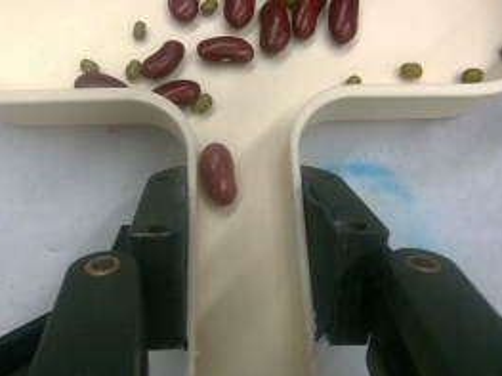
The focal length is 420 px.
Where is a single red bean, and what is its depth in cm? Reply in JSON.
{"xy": [218, 172], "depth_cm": 9.8}
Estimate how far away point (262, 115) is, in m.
0.107
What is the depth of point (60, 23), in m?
0.110
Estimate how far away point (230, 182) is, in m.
0.098
